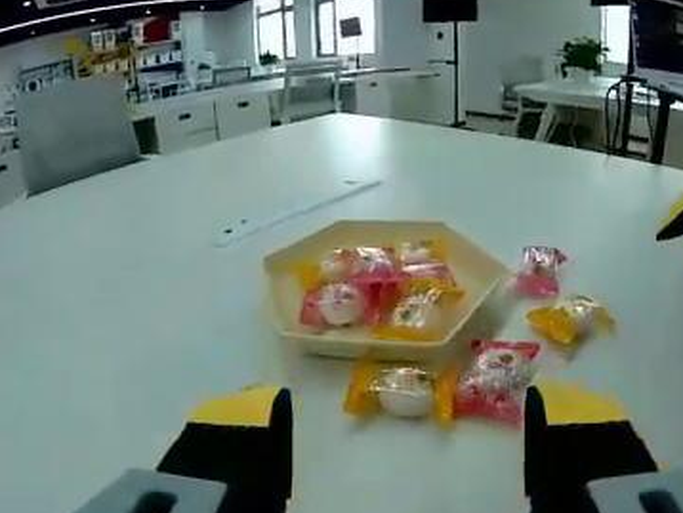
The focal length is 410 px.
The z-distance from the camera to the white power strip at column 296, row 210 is 22.2 inches.
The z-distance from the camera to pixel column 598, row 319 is 11.0 inches.
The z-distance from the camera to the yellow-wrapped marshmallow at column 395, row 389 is 9.5 inches.
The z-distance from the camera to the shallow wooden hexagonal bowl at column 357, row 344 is 10.5 inches.
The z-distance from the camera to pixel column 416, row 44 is 151.4 inches.
